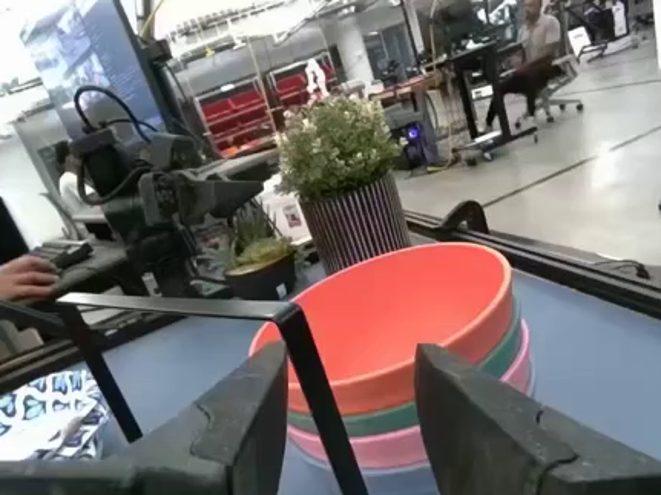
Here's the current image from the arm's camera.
To head to the red bowl @ (425,293), should the green bowl @ (394,419) move down or up in the image? -> Up
On which side of the green bowl @ (394,419) does the gripper appear in the picture, right or left? -> Left
Hey, the gripper's getting a bit close to the red bowl @ (425,293) — which way should it scoot sideways to back off? -> Left
